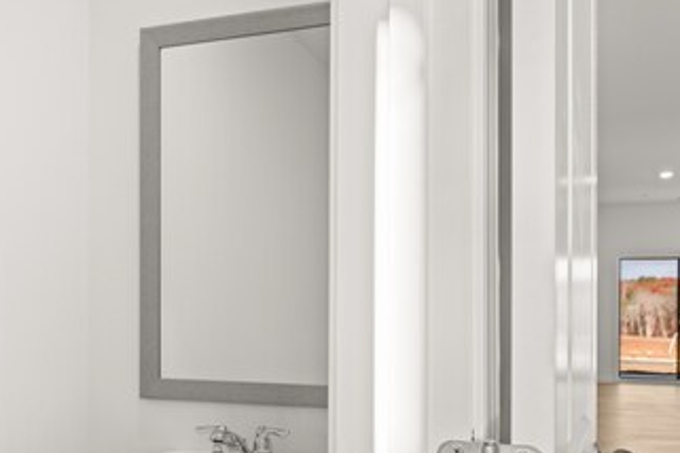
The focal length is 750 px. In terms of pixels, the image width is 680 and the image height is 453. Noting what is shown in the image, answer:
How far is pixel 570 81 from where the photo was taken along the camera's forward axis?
81cm

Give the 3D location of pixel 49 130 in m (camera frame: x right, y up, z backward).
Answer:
(-0.70, 0.23, -1.86)

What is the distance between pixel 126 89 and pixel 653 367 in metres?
11.1

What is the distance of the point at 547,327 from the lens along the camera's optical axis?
0.55 metres

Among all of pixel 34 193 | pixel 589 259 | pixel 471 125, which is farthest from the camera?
pixel 34 193

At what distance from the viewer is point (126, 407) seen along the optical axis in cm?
189

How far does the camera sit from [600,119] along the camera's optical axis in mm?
6006

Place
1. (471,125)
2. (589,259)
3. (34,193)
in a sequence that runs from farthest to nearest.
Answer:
(34,193) > (589,259) > (471,125)

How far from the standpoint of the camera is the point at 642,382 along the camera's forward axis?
37.0 feet

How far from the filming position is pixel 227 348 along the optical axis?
1811 millimetres

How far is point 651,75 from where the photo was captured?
16.3 feet

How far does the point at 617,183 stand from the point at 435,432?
923 cm

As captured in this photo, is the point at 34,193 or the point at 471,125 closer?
the point at 471,125

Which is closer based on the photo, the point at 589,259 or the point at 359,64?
the point at 359,64

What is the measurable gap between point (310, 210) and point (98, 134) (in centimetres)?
63

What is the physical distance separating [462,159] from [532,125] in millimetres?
63

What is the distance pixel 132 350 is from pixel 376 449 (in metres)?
1.46

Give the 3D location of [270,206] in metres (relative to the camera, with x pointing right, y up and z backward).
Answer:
(-0.17, 0.04, -1.81)

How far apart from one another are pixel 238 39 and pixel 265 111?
0.19 m

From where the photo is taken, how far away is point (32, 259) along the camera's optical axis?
178 cm

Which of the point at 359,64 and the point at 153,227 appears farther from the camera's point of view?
the point at 153,227

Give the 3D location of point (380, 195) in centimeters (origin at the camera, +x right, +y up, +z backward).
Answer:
(3, 2, -58)

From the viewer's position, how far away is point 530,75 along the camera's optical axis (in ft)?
1.89
